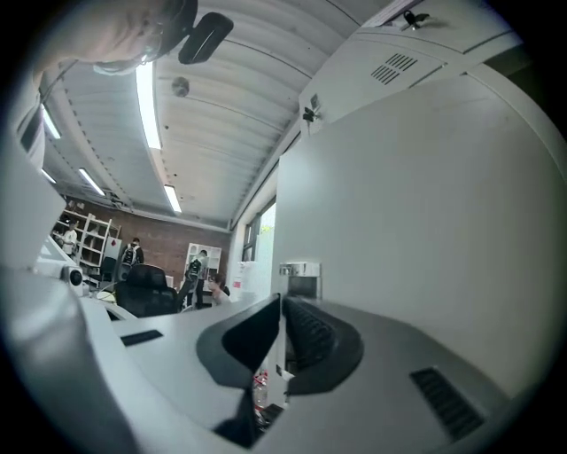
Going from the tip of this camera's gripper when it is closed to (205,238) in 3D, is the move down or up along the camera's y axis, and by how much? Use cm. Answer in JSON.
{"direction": "down", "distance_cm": 30.9}

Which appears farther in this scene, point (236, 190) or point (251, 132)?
point (236, 190)

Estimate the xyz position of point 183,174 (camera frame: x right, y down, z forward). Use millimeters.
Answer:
(-1978, -1018, 2133)

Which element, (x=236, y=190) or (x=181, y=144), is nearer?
(x=181, y=144)

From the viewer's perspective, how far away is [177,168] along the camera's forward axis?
199.4cm

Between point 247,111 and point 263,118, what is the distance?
212 millimetres

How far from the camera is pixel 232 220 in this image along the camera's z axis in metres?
4.056

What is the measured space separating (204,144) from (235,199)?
5.091 ft

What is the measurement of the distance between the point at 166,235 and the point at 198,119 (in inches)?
141.75

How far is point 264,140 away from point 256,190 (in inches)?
38.84

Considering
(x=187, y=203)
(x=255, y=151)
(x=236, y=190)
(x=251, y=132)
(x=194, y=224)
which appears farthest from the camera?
(x=194, y=224)

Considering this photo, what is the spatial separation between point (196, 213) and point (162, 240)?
1.360 metres

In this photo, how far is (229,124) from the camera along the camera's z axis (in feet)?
4.613

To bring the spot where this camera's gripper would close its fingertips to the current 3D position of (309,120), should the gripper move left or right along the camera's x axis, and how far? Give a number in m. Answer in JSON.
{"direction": "right", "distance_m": 0.055}

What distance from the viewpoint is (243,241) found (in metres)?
3.569

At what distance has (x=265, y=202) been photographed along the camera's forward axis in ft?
8.888

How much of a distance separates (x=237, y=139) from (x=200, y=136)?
55.4cm

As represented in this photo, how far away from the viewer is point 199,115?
1214 millimetres

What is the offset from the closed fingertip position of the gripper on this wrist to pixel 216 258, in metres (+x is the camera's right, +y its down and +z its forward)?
(-2.116, 0.931, 3.686)

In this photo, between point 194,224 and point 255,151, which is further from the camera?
point 194,224

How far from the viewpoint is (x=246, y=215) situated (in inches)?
128.36

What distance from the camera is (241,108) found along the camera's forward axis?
1.231 m

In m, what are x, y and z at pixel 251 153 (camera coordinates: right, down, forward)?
(-0.532, -1.125, 1.884)

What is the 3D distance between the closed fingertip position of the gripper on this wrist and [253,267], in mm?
1206

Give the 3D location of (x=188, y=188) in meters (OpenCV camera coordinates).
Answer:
(-2.174, -0.852, 2.542)

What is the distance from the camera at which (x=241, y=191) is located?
2772 mm

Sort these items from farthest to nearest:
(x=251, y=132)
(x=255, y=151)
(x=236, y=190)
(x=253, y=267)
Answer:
1. (x=236, y=190)
2. (x=255, y=151)
3. (x=251, y=132)
4. (x=253, y=267)
